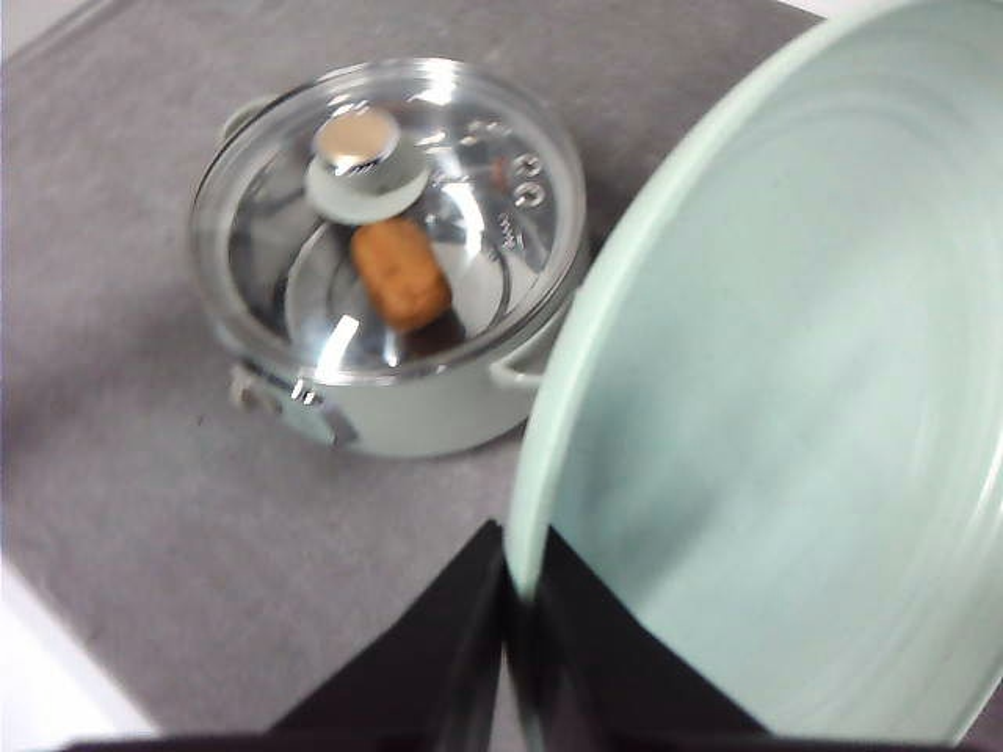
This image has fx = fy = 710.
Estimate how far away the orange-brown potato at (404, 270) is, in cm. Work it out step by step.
Actual size ≈ 4.8 cm
Endpoints: (367, 287), (434, 257)
Apparent size = sqrt((434 - 367)^2 + (287 - 257)^2) = 73 px
Depth = focal length * actual size / apparent size = 710 * 4.8 / 73 = 46.7 cm
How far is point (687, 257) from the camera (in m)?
0.13
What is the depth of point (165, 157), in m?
0.65
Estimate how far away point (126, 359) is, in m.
0.56
